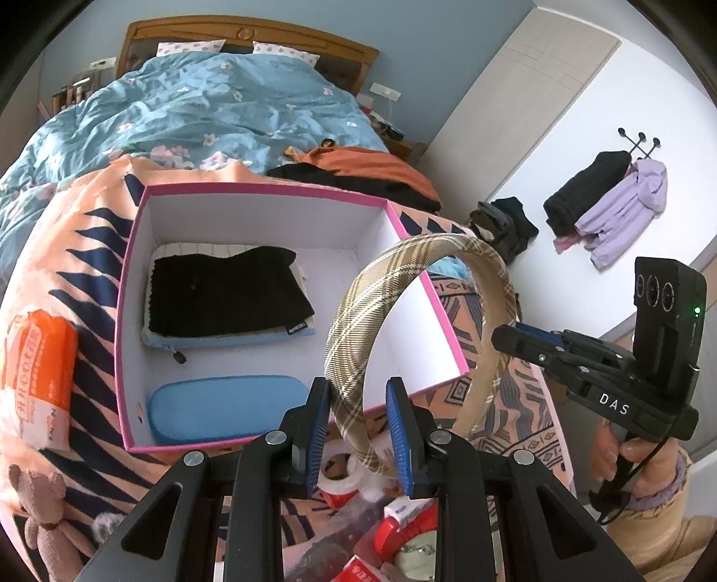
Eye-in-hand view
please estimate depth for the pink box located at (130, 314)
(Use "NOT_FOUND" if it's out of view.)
about 0.165 m

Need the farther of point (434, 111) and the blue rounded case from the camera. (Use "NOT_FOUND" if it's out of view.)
point (434, 111)

